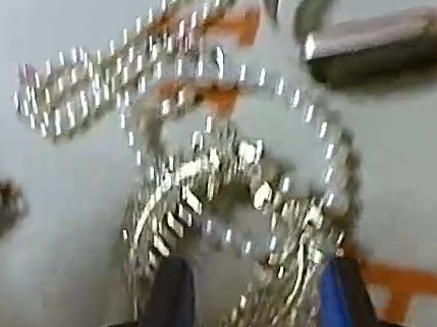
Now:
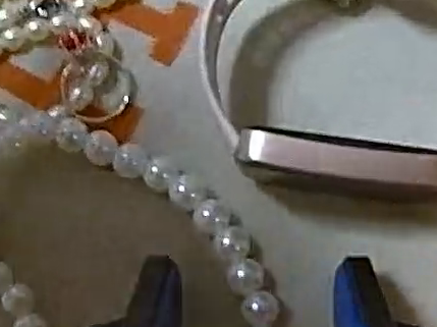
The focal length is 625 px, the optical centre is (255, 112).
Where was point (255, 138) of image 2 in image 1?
[308, 43]
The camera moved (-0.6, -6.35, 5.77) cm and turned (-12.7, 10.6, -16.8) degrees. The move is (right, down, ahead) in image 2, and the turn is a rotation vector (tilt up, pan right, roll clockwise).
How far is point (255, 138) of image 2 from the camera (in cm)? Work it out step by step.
In image 1: (308, 43)
Lens distortion: small
Corrected for the turn = (308, 43) rotated by (12.7, -10.6, 16.8) degrees = (233, -99)
Parallax in y = -99 - 138 = -237 px
Pixels from centre = -99 - 112 = -211 px
Depth = (focal length * move down - pixels from centre * move ahead) / parallax = (625 * (-6.35) - (-211) * 5.77) / (-237) = (-3968.75 - (-1217.47)) / (-237) = -2751.28 / (-237) = 11.6 cm
